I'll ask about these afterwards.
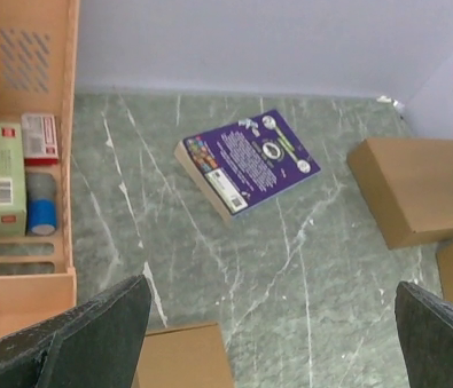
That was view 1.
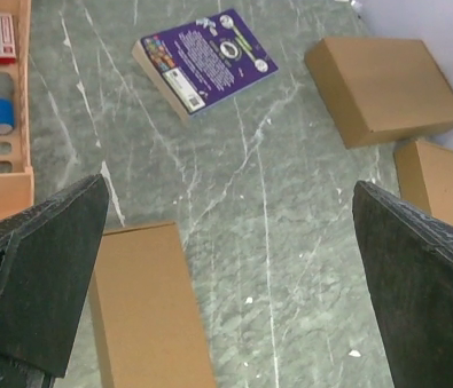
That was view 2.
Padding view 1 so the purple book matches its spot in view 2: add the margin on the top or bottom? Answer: bottom
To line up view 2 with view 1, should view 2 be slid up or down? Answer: down
